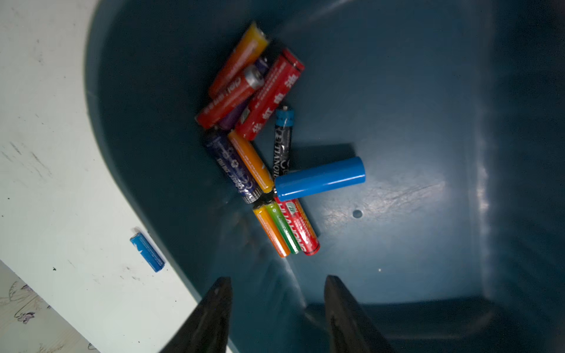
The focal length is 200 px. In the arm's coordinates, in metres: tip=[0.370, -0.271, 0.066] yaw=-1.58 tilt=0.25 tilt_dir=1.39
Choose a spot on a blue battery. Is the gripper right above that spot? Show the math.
Blue battery: at (138, 239)
Spot straight below the gripper: (295, 226)
Error right in the picture ≈ -0.159 m
Error up in the picture ≈ -0.051 m
Picture right, in the arm's axes = (cos(yaw), sin(yaw)) = (cos(-1.58), sin(-1.58)) = (-0.009, -1.000)
Picture up, in the arm's axes = (-sin(yaw), cos(yaw)) = (1.000, -0.009)
Move = error right * picture right + error up * picture up = -0.159 * (-0.009, -1.000) + (-0.051) * (1.000, -0.009) = (-0.050, 0.159) m
Target = tip + move = (0.370, -0.271) + (-0.050, 0.159) = (0.320, -0.112) m
Length of the move = sqrt((-0.050)^2 + 0.159^2) = 0.167 m
Lined up (within 0.02 m)? 0.167 >= 0.02, so no
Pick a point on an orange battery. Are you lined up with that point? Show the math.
Orange battery: at (254, 42)
Spot straight below the gripper: (295, 226)
Error right in the picture ≈ -0.020 m
Error up in the picture ≈ 0.100 m
Picture right, in the arm's axes = (cos(yaw), sin(yaw)) = (cos(-1.58), sin(-1.58)) = (-0.009, -1.000)
Picture up, in the arm's axes = (-sin(yaw), cos(yaw)) = (1.000, -0.009)
Move = error right * picture right + error up * picture up = -0.020 * (-0.009, -1.000) + 0.100 * (1.000, -0.009) = (0.100, 0.019) m
Target = tip + move = (0.370, -0.271) + (0.100, 0.019) = (0.470, -0.252) m
Length of the move = sqrt(0.100^2 + 0.019^2) = 0.102 m
Lined up (within 0.02 m)? 0.102 >= 0.02, so no
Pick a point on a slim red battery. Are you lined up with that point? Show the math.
Slim red battery: at (283, 75)
Spot straight below the gripper: (295, 226)
Error right in the picture ≈ -0.008 m
Error up in the picture ≈ 0.087 m
Picture right, in the arm's axes = (cos(yaw), sin(yaw)) = (cos(-1.58), sin(-1.58)) = (-0.009, -1.000)
Picture up, in the arm's axes = (-sin(yaw), cos(yaw)) = (1.000, -0.009)
Move = error right * picture right + error up * picture up = -0.008 * (-0.009, -1.000) + 0.087 * (1.000, -0.009) = (0.087, 0.007) m
Target = tip + move = (0.370, -0.271) + (0.087, 0.007) = (0.457, -0.264) m
Length of the move = sqrt(0.087^2 + 0.007^2) = 0.087 m
Lined up (within 0.02 m)? 0.087 >= 0.02, so no
